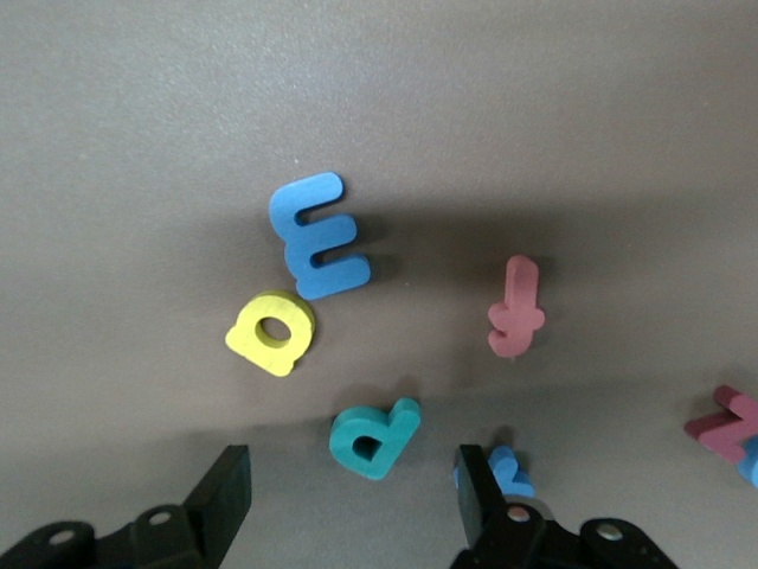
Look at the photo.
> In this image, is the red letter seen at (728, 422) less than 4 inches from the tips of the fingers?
no
